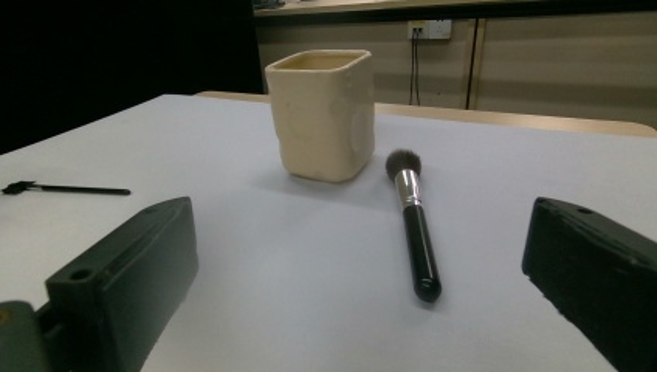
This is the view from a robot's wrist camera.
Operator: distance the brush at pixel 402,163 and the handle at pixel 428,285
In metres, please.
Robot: ~0.134m
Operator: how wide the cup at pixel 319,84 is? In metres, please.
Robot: ~0.093m
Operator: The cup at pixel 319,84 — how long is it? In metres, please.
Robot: ~0.134m
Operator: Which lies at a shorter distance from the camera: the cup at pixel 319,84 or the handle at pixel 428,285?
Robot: the handle
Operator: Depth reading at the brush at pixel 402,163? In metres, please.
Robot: ~0.305m
